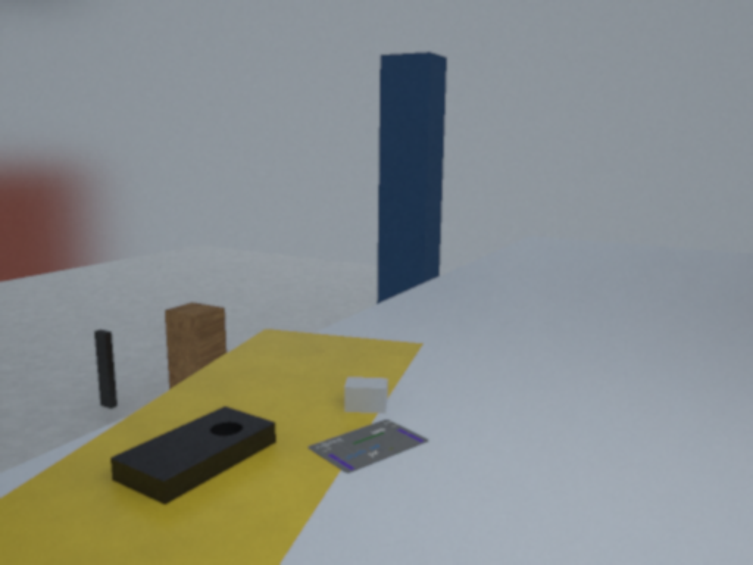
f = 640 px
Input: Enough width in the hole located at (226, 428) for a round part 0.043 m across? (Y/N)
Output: N
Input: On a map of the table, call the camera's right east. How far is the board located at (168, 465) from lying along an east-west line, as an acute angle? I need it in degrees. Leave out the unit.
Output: 57
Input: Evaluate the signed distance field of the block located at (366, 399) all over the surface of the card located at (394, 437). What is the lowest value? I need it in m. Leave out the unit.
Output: 0.014
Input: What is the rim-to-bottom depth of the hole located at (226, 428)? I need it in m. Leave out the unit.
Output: 0.008
